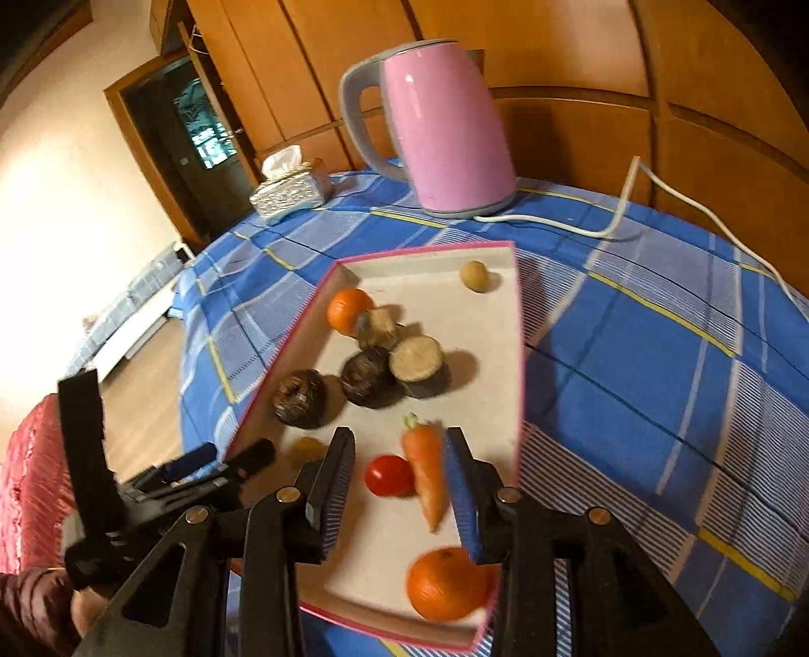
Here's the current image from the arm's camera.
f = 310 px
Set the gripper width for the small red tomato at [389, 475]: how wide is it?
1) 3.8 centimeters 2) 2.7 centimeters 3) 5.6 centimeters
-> 2) 2.7 centimeters
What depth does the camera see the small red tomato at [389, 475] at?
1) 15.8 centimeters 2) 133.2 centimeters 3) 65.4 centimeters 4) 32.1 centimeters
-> 1) 15.8 centimeters
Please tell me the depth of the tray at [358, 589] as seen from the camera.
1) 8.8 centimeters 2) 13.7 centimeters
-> 2) 13.7 centimeters
